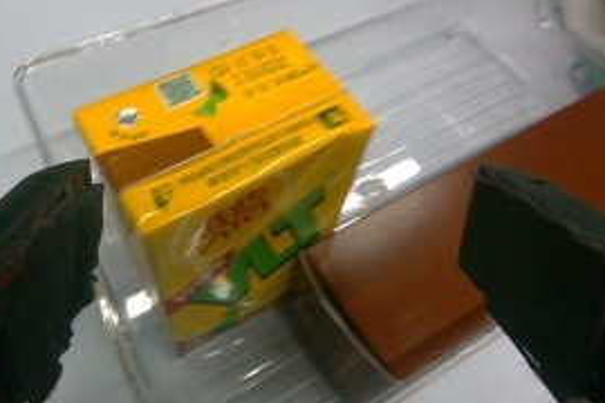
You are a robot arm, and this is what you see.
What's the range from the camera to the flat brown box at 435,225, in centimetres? About 16.0 centimetres.
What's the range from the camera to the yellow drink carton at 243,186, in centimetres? About 10.9 centimetres.
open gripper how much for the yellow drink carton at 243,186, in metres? About 0.062 metres.
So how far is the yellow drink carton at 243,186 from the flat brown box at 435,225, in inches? About 3.3 inches.
